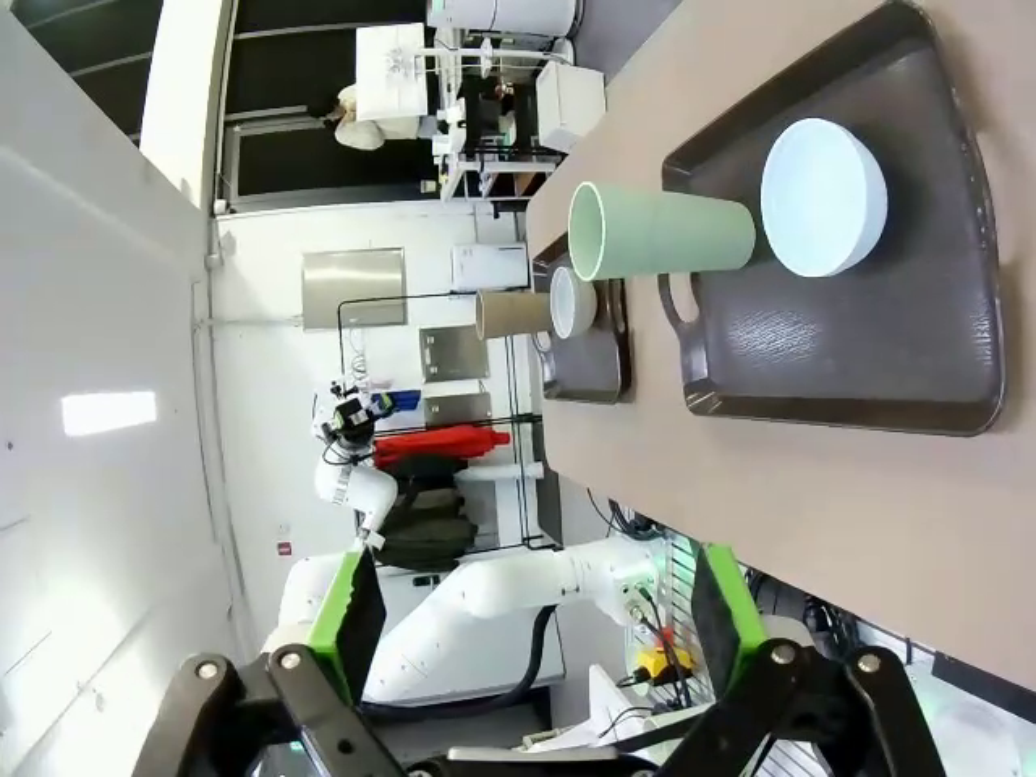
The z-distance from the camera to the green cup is 470 mm.
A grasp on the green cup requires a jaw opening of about 72 mm.
